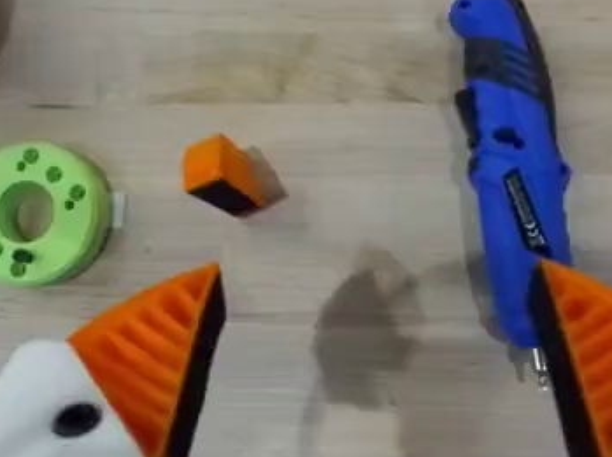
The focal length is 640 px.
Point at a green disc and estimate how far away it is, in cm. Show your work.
Pixel: (34, 170)
Edge pixels: (35, 142), (35, 284)
Size in the image = 284 - 142 = 142 px
True size ≈ 8.6 cm
Distance from the camera = focal length * true size / size in the image = 640 * 8.6 / 142 = 38.8 cm
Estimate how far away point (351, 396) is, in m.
0.383
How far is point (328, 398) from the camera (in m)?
0.383
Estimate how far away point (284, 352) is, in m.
0.388
